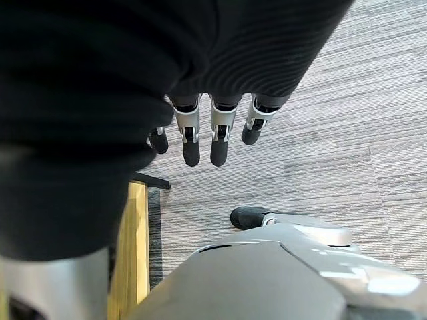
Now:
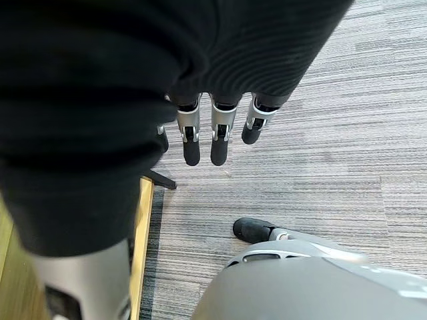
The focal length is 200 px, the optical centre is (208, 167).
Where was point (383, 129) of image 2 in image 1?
[367, 99]
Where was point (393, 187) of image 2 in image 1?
[382, 156]
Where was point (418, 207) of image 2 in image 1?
[410, 173]
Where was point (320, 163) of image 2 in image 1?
[308, 143]
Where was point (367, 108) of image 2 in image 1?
[349, 80]
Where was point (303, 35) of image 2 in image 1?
on the gripper
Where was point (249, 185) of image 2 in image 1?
[241, 174]
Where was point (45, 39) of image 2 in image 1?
on the gripper
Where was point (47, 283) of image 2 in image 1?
on the gripper
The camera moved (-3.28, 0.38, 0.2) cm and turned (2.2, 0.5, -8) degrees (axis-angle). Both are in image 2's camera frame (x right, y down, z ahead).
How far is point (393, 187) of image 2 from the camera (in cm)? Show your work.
Same point in image 1: (382, 156)
Lens distortion: small
Corrected for the turn = (382, 156) rotated by (-2.2, -0.5, 8) degrees = (378, 188)
Parallax in x = 378 - 393 = -15 px
Pixels from centre = 378 - 208 = 170 px
Depth = (focal length × move right - pixels from centre × move ahead) / parallax = (200 × (-3.28) - 170 × 0.2) / (-15) = (-656 - 34) / (-15) = -690 / (-15) = 46.0 cm
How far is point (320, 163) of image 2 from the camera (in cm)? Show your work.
Same point in image 1: (308, 143)
Lens distortion: small
Corrected for the turn = (308, 143) rotated by (-2.2, -0.5, 8) degrees = (307, 165)
Parallax in x = 307 - 320 = -13 px
Pixels from centre = 307 - 208 = 99 px
Depth = (focal length × move right - pixels from centre × move ahead) / parallax = (200 × (-3.28) - 99 × 0.2) / (-13) = (-656 - 19.8) / (-13) = -675.8 / (-13) = 52.0 cm
